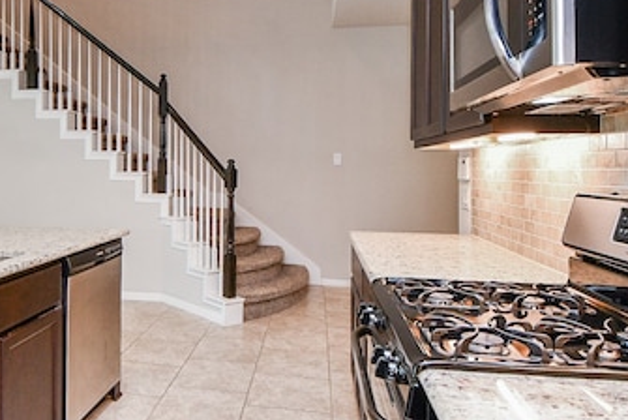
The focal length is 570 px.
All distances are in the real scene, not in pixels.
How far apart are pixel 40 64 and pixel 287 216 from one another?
284cm

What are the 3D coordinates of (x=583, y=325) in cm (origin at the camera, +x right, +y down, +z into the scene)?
(59, 25, 143)

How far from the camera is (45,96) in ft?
15.7

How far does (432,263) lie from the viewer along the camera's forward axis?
2.33m

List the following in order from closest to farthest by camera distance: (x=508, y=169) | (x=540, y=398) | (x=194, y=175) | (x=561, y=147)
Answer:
(x=540, y=398) < (x=561, y=147) < (x=508, y=169) < (x=194, y=175)

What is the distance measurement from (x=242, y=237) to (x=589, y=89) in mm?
4188

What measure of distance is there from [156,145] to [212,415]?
3.15 meters

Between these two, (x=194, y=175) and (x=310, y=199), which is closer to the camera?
(x=194, y=175)

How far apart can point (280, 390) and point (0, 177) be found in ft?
11.2

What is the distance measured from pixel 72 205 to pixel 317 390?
114 inches

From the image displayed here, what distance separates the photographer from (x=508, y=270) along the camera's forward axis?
2219 mm

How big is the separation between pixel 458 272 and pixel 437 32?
0.90 metres

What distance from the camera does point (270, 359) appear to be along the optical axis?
366cm

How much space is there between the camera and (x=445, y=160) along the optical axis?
226 inches

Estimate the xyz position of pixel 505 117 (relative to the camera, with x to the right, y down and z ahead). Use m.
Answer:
(0.55, -0.28, 1.79)

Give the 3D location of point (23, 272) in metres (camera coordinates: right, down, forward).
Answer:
(-1.08, 0.24, 1.97)

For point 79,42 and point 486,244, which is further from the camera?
point 79,42

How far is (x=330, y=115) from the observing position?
5667 mm

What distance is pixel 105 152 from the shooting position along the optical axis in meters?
4.80

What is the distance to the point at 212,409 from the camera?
2880 mm

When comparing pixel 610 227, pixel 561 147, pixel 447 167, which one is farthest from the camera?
pixel 447 167

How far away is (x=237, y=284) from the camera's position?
15.3 ft

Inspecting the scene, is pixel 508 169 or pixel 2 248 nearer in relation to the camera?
pixel 2 248
